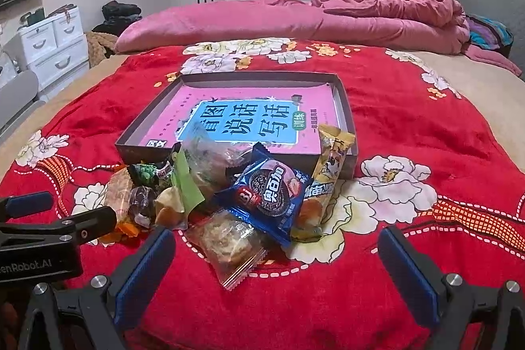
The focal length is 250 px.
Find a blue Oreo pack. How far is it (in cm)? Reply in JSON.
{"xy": [266, 195], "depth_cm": 19.5}
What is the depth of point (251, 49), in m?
0.605
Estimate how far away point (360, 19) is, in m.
0.708
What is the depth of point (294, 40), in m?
0.620
